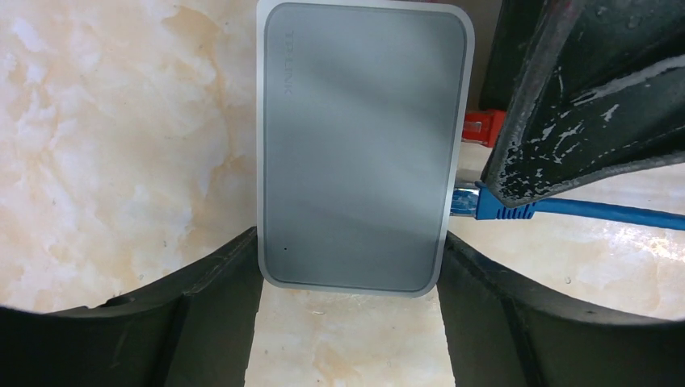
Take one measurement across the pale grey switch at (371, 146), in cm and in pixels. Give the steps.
True span ≈ 6.9 cm
Edges: (257, 139), (458, 152)
Apparent span = √((458 - 257)² + (152 - 139)²) = 201 px
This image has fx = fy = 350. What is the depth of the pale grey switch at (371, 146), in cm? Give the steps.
Depth = focal length · true span / apparent span = 350 · 6.9 / 201 = 12.0 cm
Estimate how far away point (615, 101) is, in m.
0.074
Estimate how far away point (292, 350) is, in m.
0.171
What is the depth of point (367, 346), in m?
0.169
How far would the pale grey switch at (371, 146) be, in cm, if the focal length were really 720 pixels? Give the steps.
Depth = focal length · true span / apparent span = 720 · 6.9 / 201 = 24.7 cm
